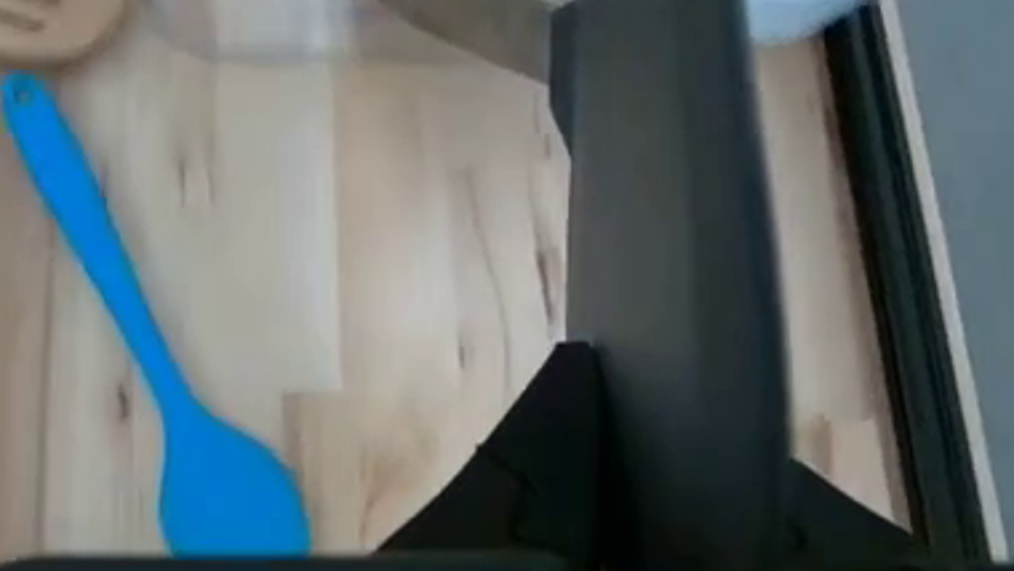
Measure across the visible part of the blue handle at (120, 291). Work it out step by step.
Physical size ≈ 13.1 cm
Opposite edges: (13, 76), (179, 408)
Apparent size = √((179 - 13)² + (408 - 76)²) = 371 px
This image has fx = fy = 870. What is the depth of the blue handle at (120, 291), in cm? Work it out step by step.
Distance from the camera = focal length · physical size / apparent size = 870 · 13.1 / 371 = 30.7 cm
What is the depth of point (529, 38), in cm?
14.4
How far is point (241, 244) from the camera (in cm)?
31.7
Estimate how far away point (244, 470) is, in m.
0.295
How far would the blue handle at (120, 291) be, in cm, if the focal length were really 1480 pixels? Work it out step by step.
Distance from the camera = focal length · physical size / apparent size = 1480 · 13.1 / 371 = 52.3 cm
